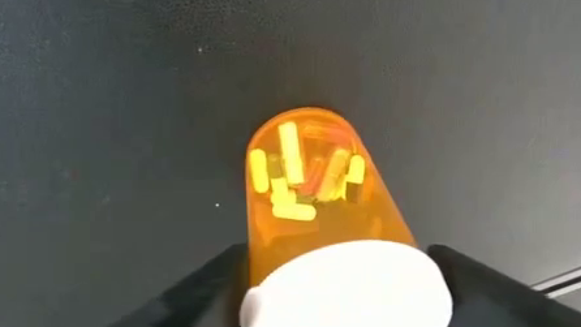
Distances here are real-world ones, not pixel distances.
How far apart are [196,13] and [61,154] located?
5.9 cm

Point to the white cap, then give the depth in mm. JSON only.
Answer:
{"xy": [344, 309], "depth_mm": 79}

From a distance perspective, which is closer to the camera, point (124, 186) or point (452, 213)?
point (124, 186)

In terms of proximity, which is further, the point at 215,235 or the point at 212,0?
the point at 215,235

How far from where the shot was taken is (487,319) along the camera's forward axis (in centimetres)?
7.4

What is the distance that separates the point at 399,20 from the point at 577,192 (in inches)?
4.47

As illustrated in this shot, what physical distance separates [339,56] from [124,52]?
58 millimetres

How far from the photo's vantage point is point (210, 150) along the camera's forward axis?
133 millimetres

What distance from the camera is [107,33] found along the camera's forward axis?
109 mm

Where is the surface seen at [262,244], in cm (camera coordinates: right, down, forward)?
(-0.6, 1.7, 8.9)

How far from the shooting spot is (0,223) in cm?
13.9

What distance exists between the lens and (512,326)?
2.62 inches

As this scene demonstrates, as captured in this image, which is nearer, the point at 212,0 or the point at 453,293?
the point at 453,293

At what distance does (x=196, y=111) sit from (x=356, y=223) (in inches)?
2.50

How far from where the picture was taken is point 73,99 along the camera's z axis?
0.118 meters

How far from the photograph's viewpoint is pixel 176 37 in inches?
4.39

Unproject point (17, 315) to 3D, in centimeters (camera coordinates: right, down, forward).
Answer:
(-10.9, 6.1, 16.7)

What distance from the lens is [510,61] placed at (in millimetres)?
129

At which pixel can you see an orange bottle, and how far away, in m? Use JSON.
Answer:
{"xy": [318, 226], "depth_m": 0.084}
